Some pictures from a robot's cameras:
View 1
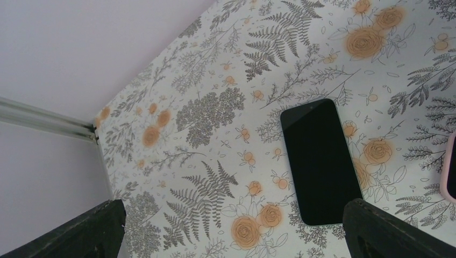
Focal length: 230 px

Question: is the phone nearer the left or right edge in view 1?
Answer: Right.

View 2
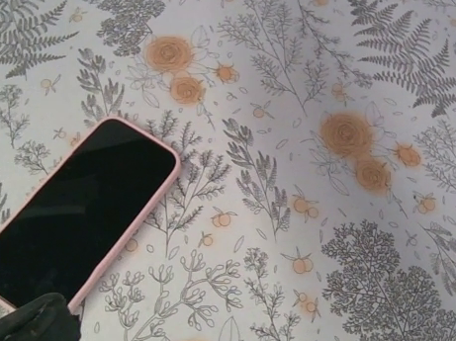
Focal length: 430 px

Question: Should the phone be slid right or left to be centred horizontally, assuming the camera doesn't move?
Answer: Right.

